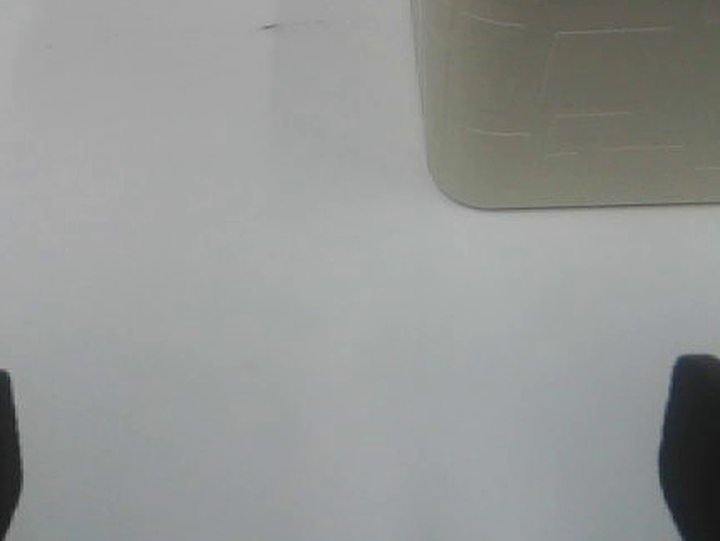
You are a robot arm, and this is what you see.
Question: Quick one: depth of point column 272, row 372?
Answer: Close to 400 millimeters.

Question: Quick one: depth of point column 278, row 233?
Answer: Close to 447 millimeters.

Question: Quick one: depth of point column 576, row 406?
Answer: Close to 388 millimeters.

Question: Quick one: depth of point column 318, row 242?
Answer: Close to 443 millimeters.

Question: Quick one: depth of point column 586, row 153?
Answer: Close to 406 millimeters.

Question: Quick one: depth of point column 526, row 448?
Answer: Close to 377 millimeters.

